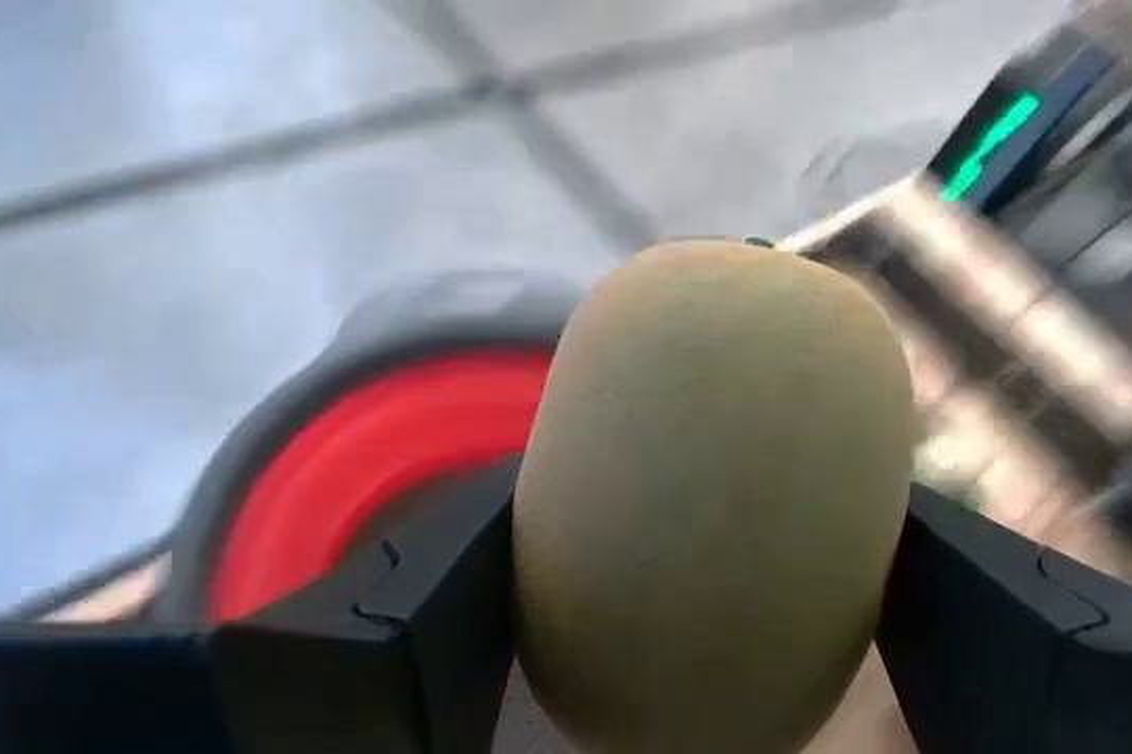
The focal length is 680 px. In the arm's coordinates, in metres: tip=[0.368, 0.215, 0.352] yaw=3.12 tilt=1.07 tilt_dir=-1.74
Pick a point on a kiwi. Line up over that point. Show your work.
Kiwi: pixel (715, 495)
Where the gripper would land: (691, 500)
Gap right in the image ≈ -0.008 m, after correcting for the viewing angle (in raw pixels, the point is right of the landing spot)
Gap up in the image ≈ -0.016 m
Image right, in the arm's axes = (cos(yaw), sin(yaw)) = (cos(3.12), sin(3.12)) = (-1.000, 0.022)
Image up, in the arm's axes = (-sin(yaw), cos(yaw)) = (-0.022, -1.000)
Move = gap right * image right + gap up * image up = -0.008 * (-1.000, 0.022) + (-0.016) * (-0.022, -1.000) = (0.008, 0.016) m
Target = tip + move = (0.368, 0.215) + (0.008, 0.016) = (0.376, 0.231) m
Distance to move = sqrt(0.008^2 + 0.016^2) = 0.018 m
Lined up before the move (within 0.02 m)? 0.018 < 0.02, so yes
